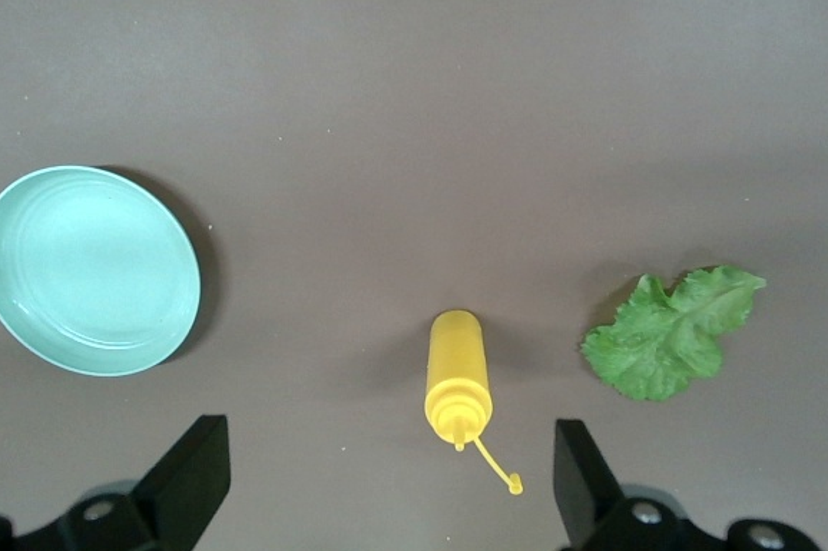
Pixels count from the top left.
To set a cup down right next to the leaf @ <656, 345>, which side of the image should it go on, left or right?
Answer: right
To avoid crossing, the arm entering from the image's right edge should take which object, the yellow bottle @ <460, 405> or the leaf @ <656, 345>?
Answer: the leaf
